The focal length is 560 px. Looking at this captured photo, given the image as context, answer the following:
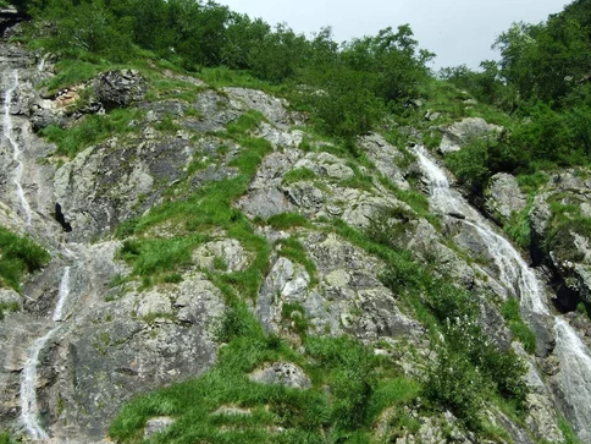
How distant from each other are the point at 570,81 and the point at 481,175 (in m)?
17.7

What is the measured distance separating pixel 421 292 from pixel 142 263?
1203cm

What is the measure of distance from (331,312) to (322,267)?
104 inches

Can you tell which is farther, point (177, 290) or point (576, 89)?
point (576, 89)

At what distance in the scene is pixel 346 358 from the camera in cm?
1976

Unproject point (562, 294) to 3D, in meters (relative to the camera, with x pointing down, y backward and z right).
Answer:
(3.66, -28.22, 13.53)

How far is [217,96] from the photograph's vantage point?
126 ft

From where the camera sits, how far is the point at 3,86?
37.6 metres

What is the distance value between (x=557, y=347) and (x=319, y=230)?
1201cm

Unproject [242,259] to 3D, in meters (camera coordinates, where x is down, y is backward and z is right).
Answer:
(1.68, -24.59, -2.35)

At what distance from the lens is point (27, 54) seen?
4322 centimetres

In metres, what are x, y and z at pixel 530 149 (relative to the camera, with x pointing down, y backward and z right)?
(-4.76, -37.21, 15.57)

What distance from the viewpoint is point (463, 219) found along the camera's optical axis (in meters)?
33.3

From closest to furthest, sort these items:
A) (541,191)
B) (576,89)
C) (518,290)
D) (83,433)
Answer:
(83,433)
(518,290)
(541,191)
(576,89)

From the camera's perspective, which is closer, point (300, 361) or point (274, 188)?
point (300, 361)

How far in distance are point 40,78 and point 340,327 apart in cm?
2989

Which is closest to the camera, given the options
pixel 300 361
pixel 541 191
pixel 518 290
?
pixel 300 361

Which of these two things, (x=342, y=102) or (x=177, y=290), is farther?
(x=342, y=102)

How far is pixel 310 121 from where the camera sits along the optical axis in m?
40.6

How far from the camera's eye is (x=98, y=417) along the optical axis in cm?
1703

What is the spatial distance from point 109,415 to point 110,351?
267 centimetres

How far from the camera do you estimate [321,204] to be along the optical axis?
95.0 ft

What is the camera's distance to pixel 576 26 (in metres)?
51.0
